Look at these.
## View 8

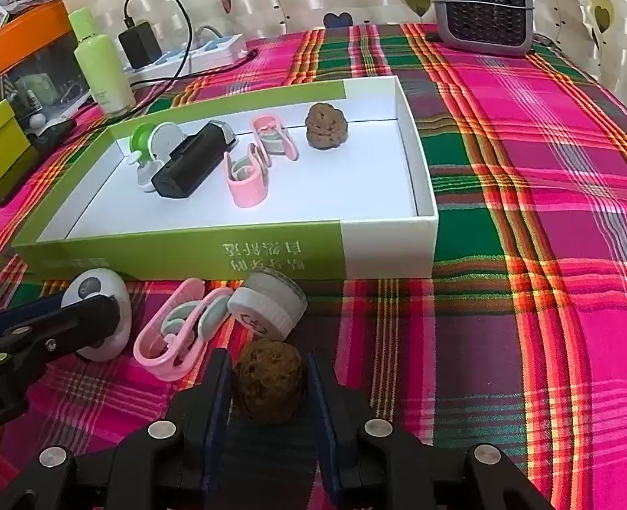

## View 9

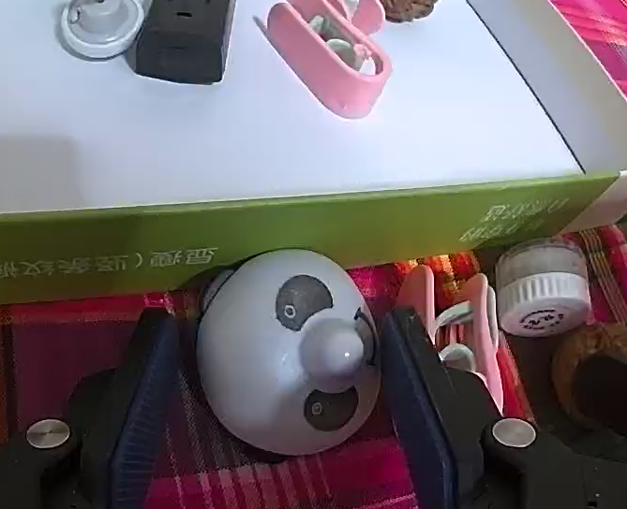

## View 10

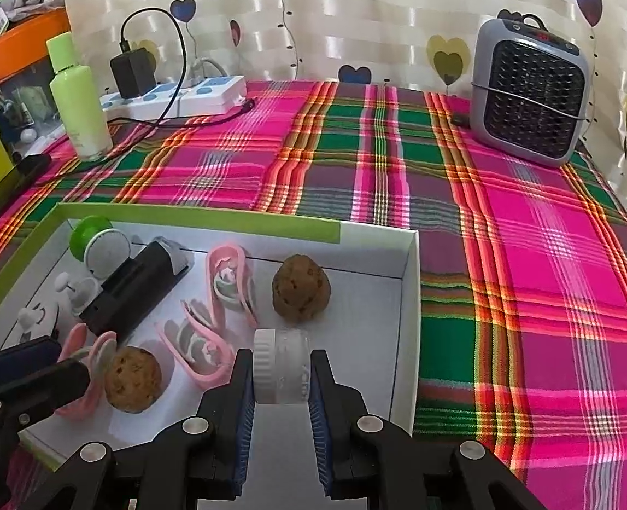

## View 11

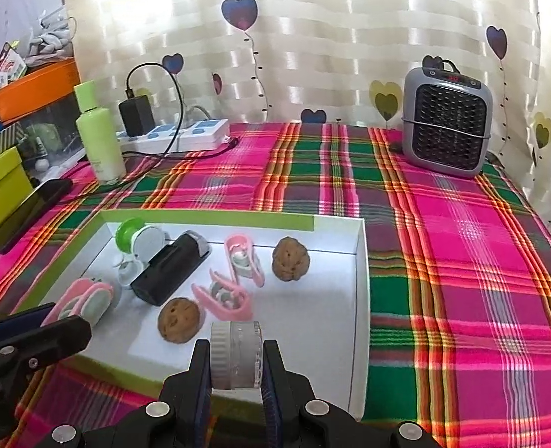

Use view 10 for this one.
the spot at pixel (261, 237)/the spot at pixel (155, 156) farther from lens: The spot at pixel (155, 156).
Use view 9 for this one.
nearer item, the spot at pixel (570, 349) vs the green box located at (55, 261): The green box located at (55, 261).
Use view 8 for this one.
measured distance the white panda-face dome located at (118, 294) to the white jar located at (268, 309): 3.0 inches.
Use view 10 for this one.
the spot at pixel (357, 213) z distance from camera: 8.6 inches.
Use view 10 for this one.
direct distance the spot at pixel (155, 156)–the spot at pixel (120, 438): 9.8 inches.
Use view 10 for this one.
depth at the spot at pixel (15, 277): 6.1 inches.
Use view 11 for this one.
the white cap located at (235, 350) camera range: 3.8 inches.
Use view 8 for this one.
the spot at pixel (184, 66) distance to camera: 16.6 inches.
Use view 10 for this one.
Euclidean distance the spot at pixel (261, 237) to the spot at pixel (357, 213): 2.9 inches.
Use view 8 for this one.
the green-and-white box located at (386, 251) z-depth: 5.6 inches.
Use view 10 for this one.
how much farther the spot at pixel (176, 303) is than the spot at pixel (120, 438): 2.0 inches.
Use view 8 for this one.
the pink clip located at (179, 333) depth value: 5.3 inches.
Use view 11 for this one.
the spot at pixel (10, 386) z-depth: 2.6 inches.
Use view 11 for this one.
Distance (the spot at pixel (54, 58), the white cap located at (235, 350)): 24.7 inches.
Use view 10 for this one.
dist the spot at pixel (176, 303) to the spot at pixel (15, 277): 4.8 inches.
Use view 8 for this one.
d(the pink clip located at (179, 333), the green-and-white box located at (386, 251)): 3.5 inches.
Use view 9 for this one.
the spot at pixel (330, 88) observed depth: 7.0 inches.
